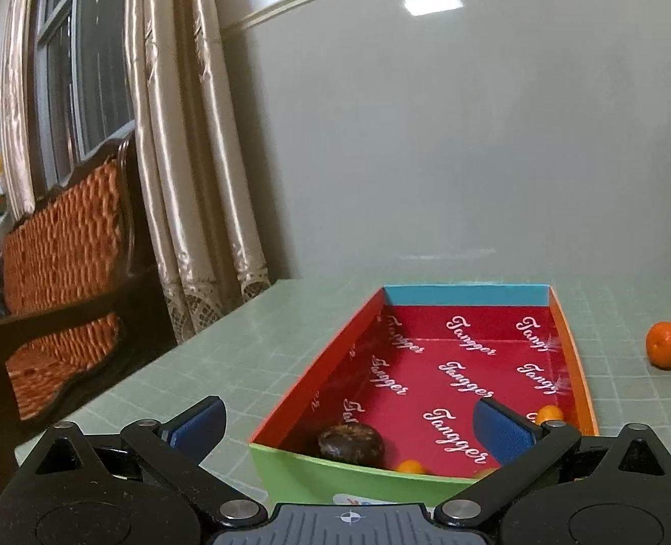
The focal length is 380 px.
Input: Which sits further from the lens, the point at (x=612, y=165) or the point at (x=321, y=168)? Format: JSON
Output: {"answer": "point at (x=321, y=168)"}
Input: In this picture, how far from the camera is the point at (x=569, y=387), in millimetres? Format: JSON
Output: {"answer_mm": 195}
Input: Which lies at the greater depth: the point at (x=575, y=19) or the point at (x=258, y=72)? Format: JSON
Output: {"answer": "point at (x=258, y=72)"}
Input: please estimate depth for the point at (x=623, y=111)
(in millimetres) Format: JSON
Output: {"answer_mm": 397}
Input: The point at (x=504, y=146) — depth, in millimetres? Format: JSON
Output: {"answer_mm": 506}
